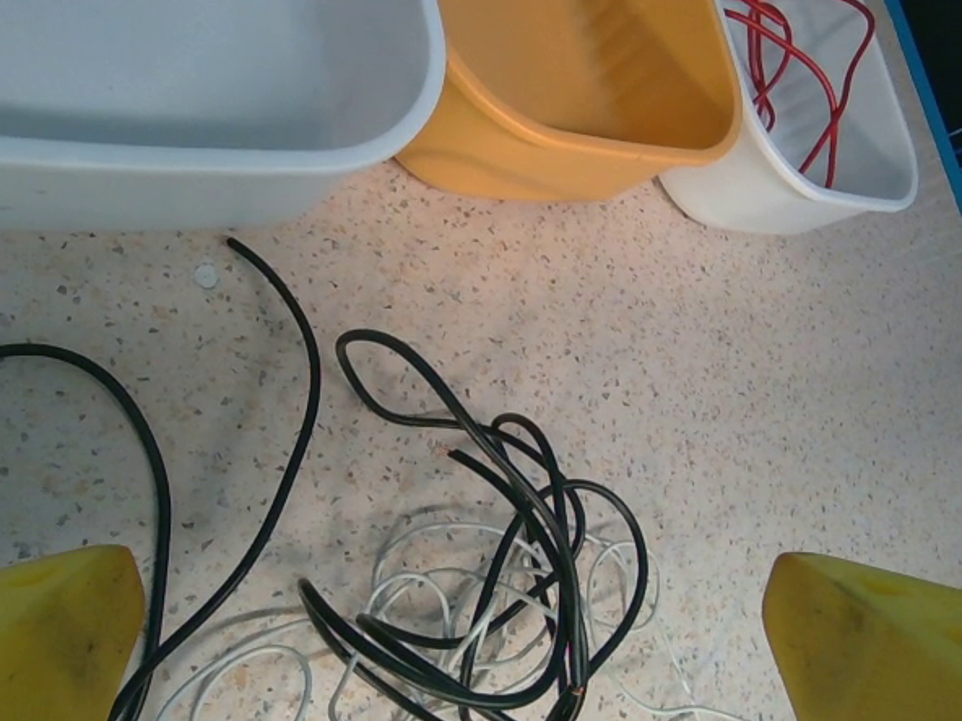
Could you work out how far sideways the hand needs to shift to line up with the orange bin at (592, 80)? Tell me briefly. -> For the orange bin: 69 mm to the right.
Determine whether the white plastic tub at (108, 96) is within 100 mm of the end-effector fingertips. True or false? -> False
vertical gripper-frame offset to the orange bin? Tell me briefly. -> About 52 mm up.
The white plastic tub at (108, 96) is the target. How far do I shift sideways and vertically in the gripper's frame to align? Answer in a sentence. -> The gripper should go 107 mm to the left and 56 mm up.
